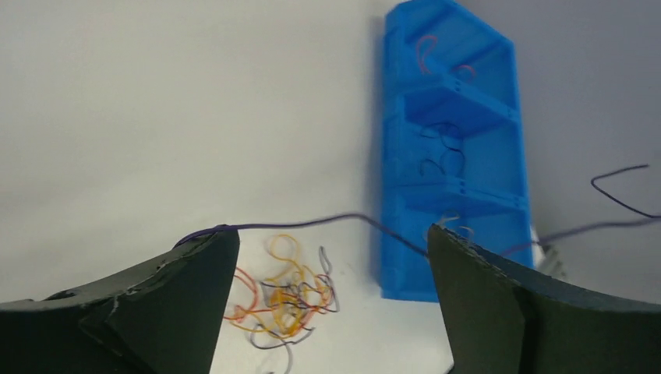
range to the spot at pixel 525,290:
0.076 meters
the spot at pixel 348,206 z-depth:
0.482 meters
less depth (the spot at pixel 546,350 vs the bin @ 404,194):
the spot at pixel 546,350
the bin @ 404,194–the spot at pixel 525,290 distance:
0.391 meters
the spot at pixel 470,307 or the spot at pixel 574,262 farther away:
the spot at pixel 574,262
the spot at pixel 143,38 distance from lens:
0.370 meters
